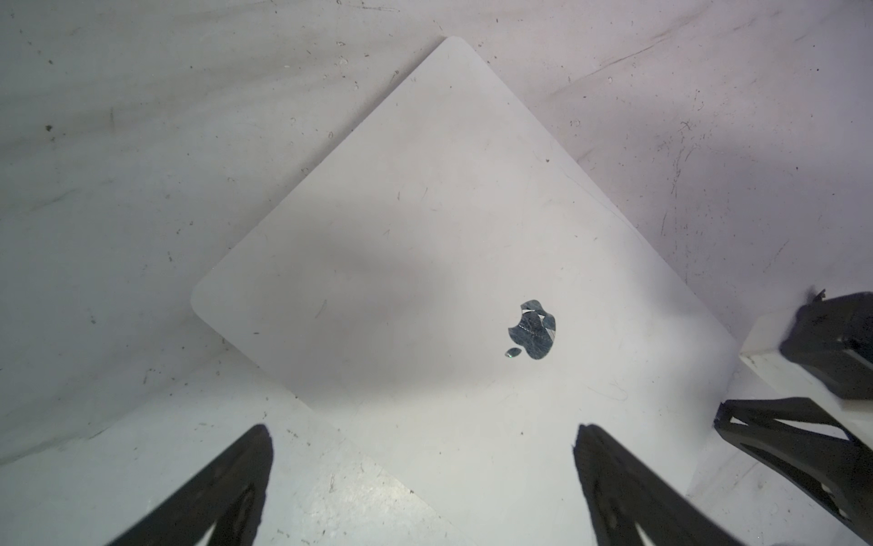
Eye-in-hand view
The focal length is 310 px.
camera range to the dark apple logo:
185 mm
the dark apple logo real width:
25 mm
